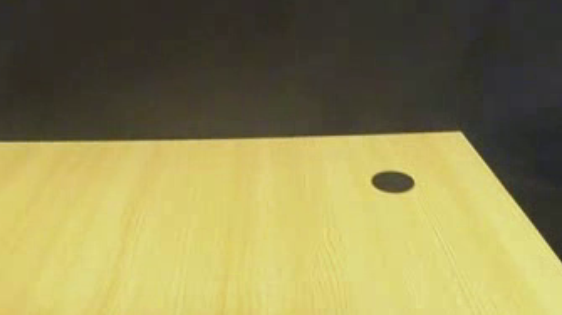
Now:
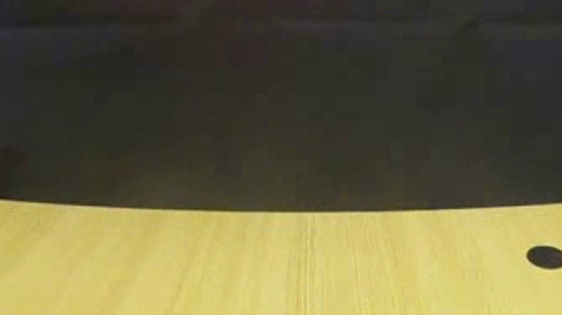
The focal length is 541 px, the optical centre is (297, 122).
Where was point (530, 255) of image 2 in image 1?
[376, 180]
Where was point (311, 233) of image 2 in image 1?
[157, 157]
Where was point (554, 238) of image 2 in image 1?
[403, 163]
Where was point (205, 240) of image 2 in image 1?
[60, 166]
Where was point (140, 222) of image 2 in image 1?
[7, 153]
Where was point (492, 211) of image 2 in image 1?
[347, 139]
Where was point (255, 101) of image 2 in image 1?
[98, 30]
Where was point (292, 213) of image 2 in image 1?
[145, 140]
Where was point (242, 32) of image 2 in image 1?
out of view
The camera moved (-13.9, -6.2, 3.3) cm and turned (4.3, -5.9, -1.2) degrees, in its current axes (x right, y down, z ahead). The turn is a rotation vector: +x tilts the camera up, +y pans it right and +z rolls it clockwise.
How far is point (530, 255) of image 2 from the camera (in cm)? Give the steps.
Same point in image 1: (376, 180)
Lens distortion: too large to triangulate
Depth ≈ 63.2 cm
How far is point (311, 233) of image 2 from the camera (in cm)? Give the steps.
Same point in image 1: (157, 157)
Lens distortion: too large to triangulate
Depth ≈ 71.3 cm
